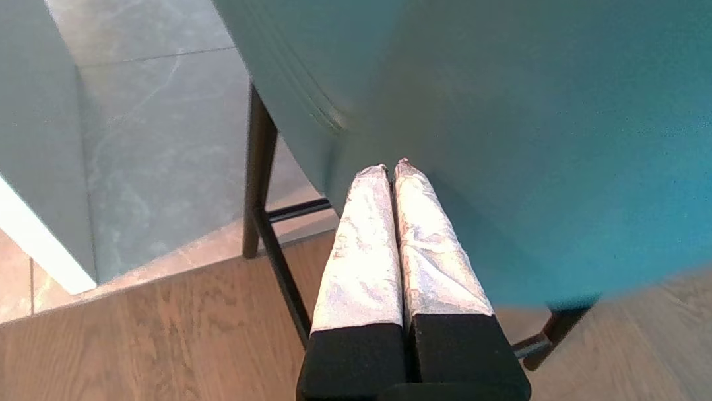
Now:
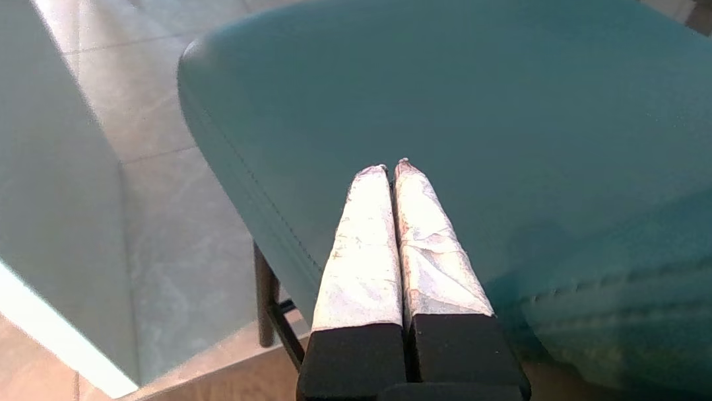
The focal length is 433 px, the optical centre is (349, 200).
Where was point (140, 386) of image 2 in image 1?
[98, 284]
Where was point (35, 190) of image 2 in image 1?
out of view
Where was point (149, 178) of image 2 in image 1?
[109, 85]
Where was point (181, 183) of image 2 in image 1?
[144, 93]
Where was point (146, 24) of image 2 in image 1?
out of view
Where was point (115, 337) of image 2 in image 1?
[73, 232]
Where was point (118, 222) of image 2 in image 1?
[75, 125]
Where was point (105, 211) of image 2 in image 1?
[61, 109]
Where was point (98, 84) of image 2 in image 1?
out of view
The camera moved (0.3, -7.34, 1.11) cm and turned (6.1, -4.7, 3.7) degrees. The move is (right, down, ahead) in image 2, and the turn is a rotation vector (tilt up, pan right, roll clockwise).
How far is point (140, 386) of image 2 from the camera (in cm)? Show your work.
Same point in image 1: (98, 284)
Lens distortion: small
Without the rotation = (98, 284) rotated by (-6.1, 4.7, -3.7) degrees = (144, 343)
Disparity in y = 343 - 386 = -43 px
Pixels from centre = 343 - 200 = 143 px
Depth = (focal length * move down - pixels from centre * move ahead) / disparity = (433 * (-7.34) - 143 * 1.11) / (-43) = (-3178.22 - 158.73) / (-43) = -3336.95 / (-43) = 77.6 cm
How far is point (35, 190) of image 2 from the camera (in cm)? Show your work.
Same point in image 1: out of view, so can't triangulate
Depth ~ 57.6 cm
